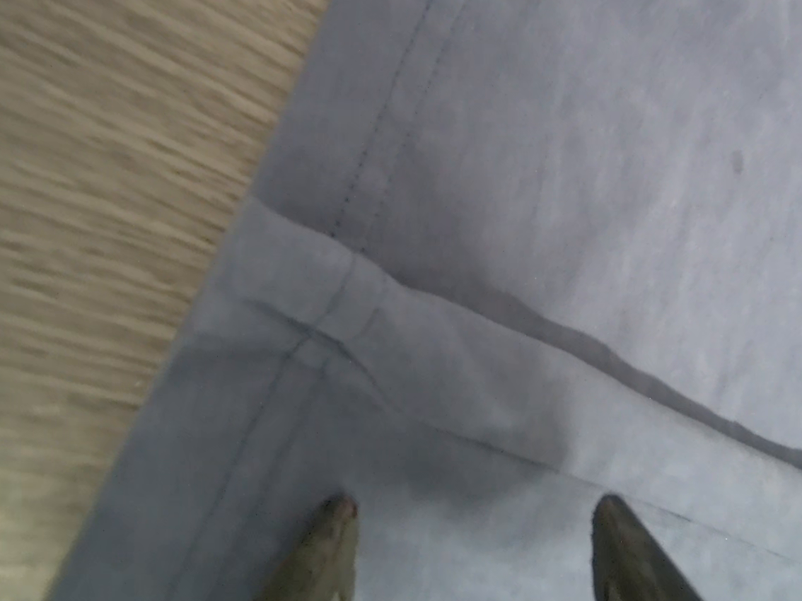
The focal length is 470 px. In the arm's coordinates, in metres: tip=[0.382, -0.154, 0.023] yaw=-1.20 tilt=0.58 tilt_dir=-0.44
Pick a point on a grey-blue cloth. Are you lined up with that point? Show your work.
Grey-blue cloth: pixel (680, 228)
Going straight down, the gripper lands at: (433, 498)
Offset right in the picture ≈ 0.065 m
Offset up in the picture ≈ 0.055 m
Picture right, in the arm's axes = (cos(yaw), sin(yaw)) = (cos(-1.20), sin(-1.20)) = (0.362, -0.932)
Picture up, in the arm's axes = (-sin(yaw), cos(yaw)) = (0.932, 0.362)
Move = offset right * picture right + offset up * picture up = 0.065 * (0.362, -0.932) + 0.055 * (0.932, 0.362) = (0.075, -0.041) m
Target = tip + move = (0.382, -0.154) + (0.075, -0.041) = (0.457, -0.195) m
Length of the move = sqrt(0.075^2 + (-0.041)^2) = 0.085 m
Lined up (within 0.02 m)? 0.085 >= 0.02, so no
